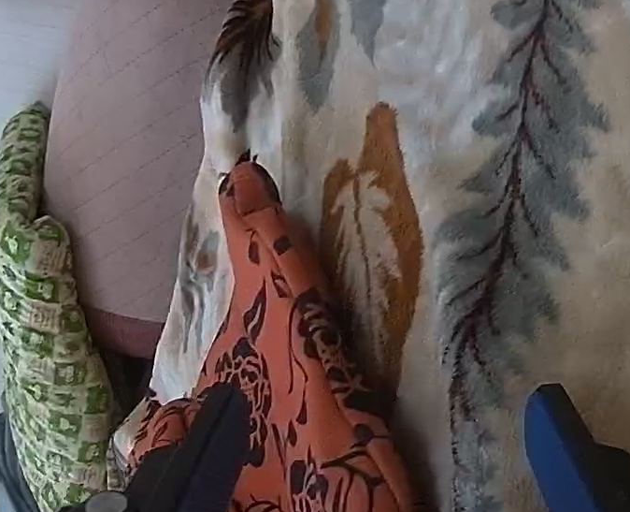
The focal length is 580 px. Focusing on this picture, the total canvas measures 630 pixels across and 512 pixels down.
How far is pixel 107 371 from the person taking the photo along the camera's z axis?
29.34 inches

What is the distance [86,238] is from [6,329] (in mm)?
164

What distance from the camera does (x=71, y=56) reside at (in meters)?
0.607

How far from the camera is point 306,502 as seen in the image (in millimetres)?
229

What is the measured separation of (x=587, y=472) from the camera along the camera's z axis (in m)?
0.084

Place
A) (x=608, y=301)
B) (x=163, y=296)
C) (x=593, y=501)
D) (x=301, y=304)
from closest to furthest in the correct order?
(x=593, y=501), (x=608, y=301), (x=301, y=304), (x=163, y=296)

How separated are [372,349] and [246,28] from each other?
305 millimetres

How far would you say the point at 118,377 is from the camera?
0.764 metres

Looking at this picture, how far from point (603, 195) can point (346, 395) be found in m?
0.120

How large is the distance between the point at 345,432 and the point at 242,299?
138 mm

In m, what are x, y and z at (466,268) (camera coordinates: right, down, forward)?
(0.049, 0.004, 0.182)

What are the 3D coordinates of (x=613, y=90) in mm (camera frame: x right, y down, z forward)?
(82, -46, 140)

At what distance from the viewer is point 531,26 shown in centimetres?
17.4

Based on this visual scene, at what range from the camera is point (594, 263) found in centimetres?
14.2

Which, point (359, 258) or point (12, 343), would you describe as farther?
point (12, 343)

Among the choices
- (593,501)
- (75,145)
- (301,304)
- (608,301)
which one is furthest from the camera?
(75,145)

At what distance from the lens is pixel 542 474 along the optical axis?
0.101 m

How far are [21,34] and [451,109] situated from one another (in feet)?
2.649

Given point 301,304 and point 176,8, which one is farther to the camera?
point 176,8

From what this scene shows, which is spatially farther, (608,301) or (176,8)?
(176,8)

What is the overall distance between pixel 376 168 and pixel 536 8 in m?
0.119

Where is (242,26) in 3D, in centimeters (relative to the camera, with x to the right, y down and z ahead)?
(-6.2, -18.6, 44.1)

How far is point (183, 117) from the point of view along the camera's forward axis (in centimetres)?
58.4
